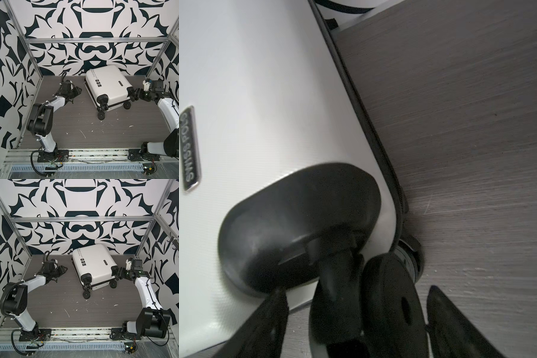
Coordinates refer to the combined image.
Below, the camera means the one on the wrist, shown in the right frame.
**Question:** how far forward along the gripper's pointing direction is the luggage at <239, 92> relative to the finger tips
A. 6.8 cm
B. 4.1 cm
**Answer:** A

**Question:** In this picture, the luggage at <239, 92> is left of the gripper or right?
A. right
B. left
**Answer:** B

